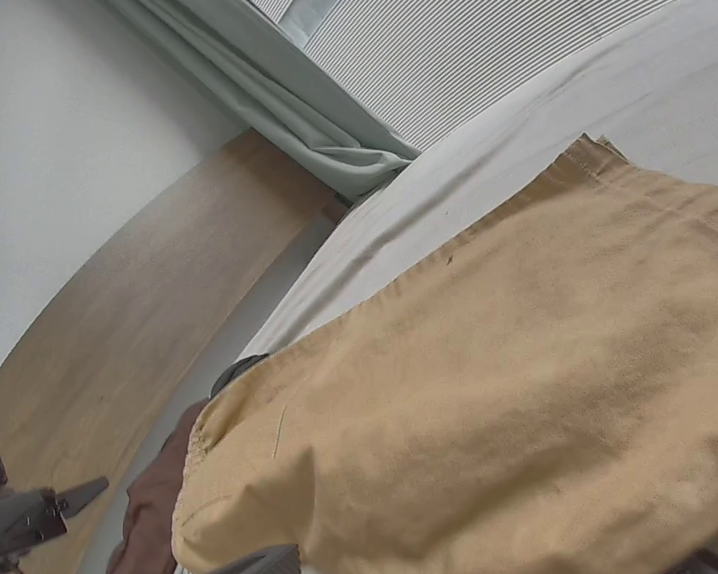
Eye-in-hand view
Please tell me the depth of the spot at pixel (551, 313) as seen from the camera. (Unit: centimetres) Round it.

14 centimetres

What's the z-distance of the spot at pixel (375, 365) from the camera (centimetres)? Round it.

23 centimetres

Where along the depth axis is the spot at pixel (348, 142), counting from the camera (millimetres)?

1221 millimetres

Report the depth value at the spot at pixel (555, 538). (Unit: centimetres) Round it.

7 centimetres

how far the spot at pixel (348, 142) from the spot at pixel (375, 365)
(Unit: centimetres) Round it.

111 centimetres

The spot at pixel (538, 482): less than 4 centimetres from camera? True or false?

False

